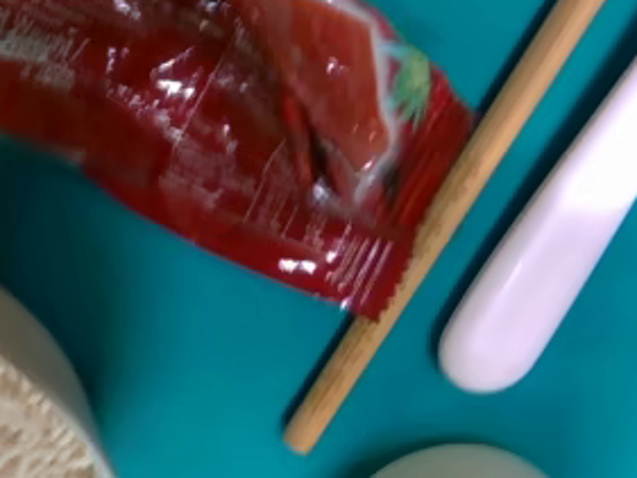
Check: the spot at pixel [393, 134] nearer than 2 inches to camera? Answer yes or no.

No

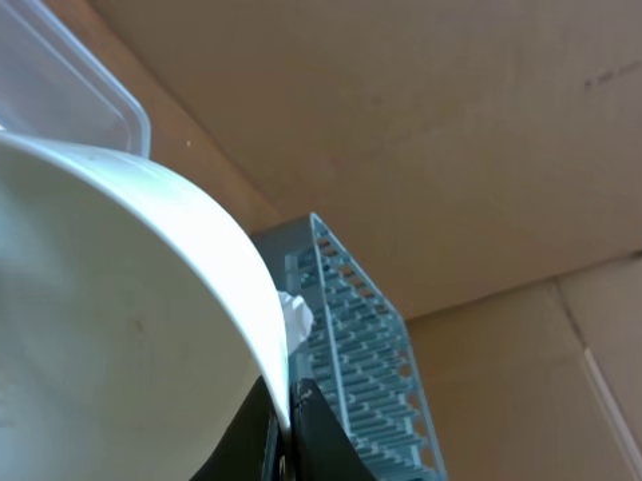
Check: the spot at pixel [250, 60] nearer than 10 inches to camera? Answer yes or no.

No

